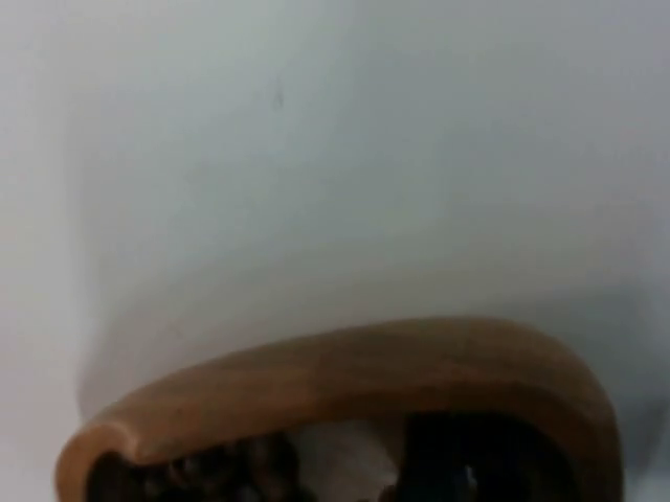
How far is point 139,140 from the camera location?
110 mm

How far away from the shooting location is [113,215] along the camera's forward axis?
0.375ft

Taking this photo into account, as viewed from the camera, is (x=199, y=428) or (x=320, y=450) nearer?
(x=199, y=428)

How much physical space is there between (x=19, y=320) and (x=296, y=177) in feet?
0.196

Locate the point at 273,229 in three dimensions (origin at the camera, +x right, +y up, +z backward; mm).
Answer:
(-11, 7, -113)

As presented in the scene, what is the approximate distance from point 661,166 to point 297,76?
0.203ft

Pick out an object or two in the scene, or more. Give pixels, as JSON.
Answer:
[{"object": "cup", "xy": [344, 382]}]

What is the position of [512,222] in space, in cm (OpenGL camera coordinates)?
(3.1, 0.8, -11.1)

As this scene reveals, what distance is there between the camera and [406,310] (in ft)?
0.382

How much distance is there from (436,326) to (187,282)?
4.6 cm

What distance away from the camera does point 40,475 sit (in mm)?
132

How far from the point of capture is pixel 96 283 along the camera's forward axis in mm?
118

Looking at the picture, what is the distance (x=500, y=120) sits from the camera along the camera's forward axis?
0.106 meters

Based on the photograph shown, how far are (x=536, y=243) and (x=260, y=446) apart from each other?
0.201 ft

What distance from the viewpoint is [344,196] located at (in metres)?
0.111

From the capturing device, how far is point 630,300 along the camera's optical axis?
0.113 m
